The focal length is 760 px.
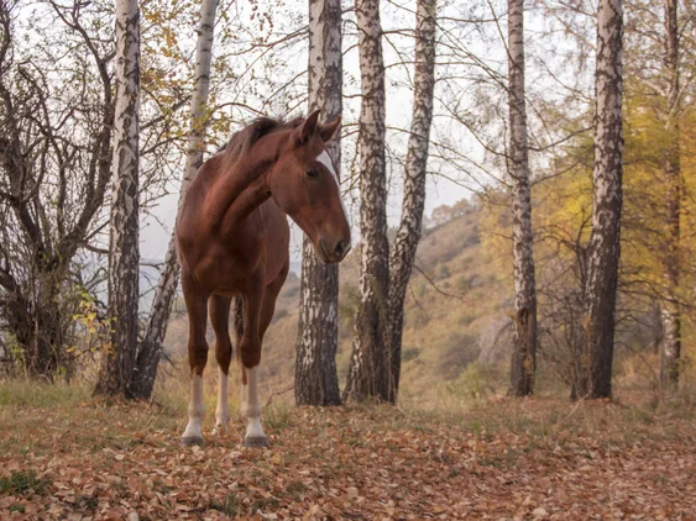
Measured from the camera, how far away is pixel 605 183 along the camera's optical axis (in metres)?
11.9

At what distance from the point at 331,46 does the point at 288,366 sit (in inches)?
1472

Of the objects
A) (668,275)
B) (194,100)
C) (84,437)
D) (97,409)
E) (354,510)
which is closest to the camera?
(354,510)

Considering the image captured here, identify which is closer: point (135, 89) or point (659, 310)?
point (135, 89)

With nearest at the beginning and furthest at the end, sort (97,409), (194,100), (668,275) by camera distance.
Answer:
(97,409), (194,100), (668,275)

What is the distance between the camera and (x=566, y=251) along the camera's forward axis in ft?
64.2

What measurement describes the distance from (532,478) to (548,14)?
585 inches

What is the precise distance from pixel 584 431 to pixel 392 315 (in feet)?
11.1

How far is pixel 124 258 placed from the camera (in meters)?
8.60

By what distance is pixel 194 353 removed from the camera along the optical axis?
5958 mm

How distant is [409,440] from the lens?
6.70m

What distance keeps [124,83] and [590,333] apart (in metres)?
7.70

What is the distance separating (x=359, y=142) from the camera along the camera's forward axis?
10.4m

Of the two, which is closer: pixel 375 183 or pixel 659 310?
pixel 375 183

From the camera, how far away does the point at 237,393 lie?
9470 millimetres

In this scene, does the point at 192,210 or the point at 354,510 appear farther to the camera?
the point at 192,210

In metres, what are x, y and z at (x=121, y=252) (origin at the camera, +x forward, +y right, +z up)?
(8.58, -2.54, 0.09)

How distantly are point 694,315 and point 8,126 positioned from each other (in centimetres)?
1573

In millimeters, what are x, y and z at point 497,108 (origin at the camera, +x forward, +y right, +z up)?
(12912, 2526, 2579)

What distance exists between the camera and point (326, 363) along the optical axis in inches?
337

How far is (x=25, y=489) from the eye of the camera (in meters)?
3.87

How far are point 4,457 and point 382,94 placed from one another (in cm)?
698

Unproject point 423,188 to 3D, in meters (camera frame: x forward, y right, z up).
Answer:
(11.58, 1.14, 1.10)
